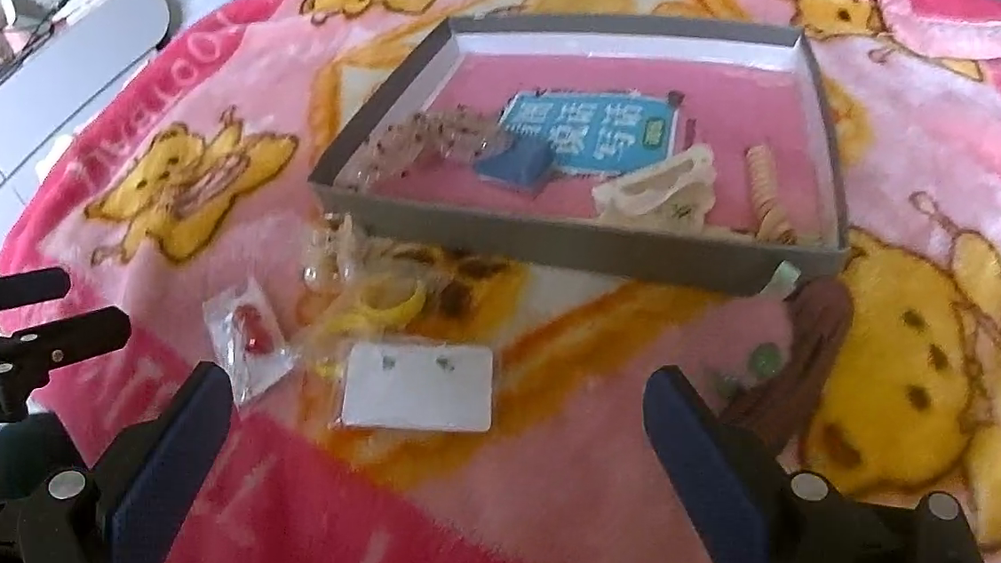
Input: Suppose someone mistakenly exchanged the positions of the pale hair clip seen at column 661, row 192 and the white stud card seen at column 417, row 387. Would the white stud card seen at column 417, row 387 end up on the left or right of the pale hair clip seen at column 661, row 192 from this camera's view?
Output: Right
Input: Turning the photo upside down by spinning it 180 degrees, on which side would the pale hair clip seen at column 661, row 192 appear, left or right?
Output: Left
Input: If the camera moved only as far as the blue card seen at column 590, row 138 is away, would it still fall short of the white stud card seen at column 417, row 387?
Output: No
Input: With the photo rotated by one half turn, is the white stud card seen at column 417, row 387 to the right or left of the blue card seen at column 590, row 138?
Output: Right
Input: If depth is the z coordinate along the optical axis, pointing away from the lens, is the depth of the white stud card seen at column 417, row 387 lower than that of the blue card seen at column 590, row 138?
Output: Yes
